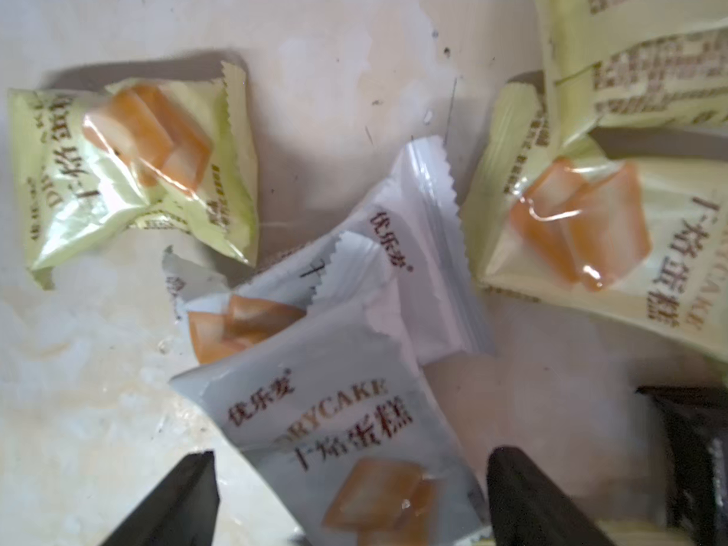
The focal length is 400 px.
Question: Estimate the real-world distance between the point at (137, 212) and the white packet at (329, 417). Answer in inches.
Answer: about 2.8 in

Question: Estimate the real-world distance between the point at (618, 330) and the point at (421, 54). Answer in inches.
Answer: about 3.6 in

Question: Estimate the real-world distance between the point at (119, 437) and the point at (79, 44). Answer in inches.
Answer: about 4.8 in

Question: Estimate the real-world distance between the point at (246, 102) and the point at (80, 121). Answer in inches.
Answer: about 1.7 in

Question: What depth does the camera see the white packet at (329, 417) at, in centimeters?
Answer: about 9.1 cm

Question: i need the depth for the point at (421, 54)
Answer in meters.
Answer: about 0.112 m

